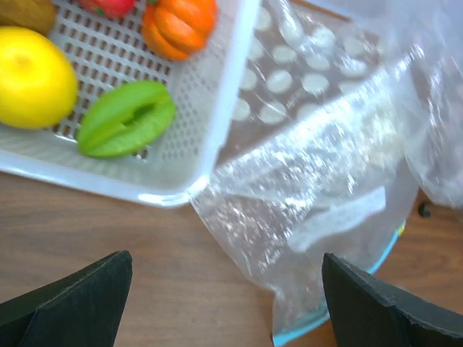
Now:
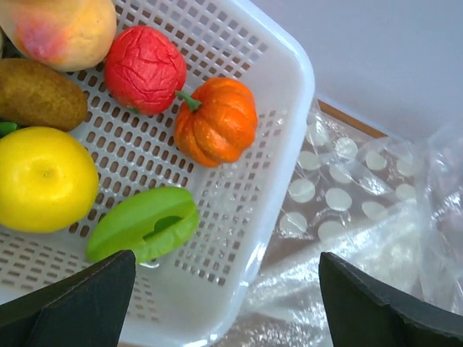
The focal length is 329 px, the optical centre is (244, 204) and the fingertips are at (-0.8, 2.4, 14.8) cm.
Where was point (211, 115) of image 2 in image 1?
[168, 1]
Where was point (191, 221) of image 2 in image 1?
[167, 108]
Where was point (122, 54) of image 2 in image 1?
out of view
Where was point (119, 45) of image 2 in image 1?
out of view
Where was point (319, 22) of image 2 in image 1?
out of view
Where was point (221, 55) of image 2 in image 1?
out of view
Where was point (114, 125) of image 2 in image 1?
[88, 34]
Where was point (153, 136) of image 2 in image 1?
[126, 43]
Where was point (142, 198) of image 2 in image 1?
[119, 92]
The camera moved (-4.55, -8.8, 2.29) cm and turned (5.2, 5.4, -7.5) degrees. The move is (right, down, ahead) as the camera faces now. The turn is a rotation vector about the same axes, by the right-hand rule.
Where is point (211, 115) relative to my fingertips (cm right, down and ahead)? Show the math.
Same point in image 1: (168, 1)
Lens distortion: small
Without the rotation = (168, 1) rotated by (-5.2, -5.4, 7.5) degrees = (164, 26)
Disparity in y = 26 - 115 = -89 px
Pixels from centre = 26 - 204 = -178 px
Depth = (focal length * move down - pixels from centre * move ahead) / disparity = (329 * (-8.8) - (-178) * 2.29) / (-89) = (-2895.2 - (-407.62)) / (-89) = -2487.58 / (-89) = 28.0 cm
Right of the camera = (x - centre x) * depth / focal length = (211 - 244) * 28.0 / 329 = -2.8 cm
Down from the camera = (y - centre y) * depth / focal length = (115 - 204) * 28.0 / 329 = -7.6 cm
From the fingertips = (right, down, depth) - fingertips = (-2.8, -7.6, 28.0) - (-0.8, 2.4, 14.8) = (-2.0, -10.0, 13.2) cm
Would closing now pinch that exact spot? no
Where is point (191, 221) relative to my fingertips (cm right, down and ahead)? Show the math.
Same point in image 1: (167, 108)
Lens distortion: small
Without the rotation = (167, 108) rotated by (-5.2, -5.4, 7.5) degrees = (147, 126)
Disparity in y = 126 - 221 = -95 px
Pixels from centre = 126 - 204 = -78 px
Depth = (focal length * move down - pixels from centre * move ahead) / disparity = (329 * (-8.8) - (-78) * 2.29) / (-95) = (-2895.2 - (-178.62)) / (-95) = -2716.58 / (-95) = 28.6 cm
Right of the camera = (x - centre x) * depth / focal length = (191 - 244) * 28.6 / 329 = -4.6 cm
Down from the camera = (y - centre y) * depth / focal length = (221 - 204) * 28.6 / 329 = 1.5 cm
From the fingertips = (right, down, depth) - fingertips = (-4.6, 1.5, 28.6) - (-0.8, 2.4, 14.8) = (-3.8, -0.9, 13.8) cm
Would closing now pinch that exact spot? no
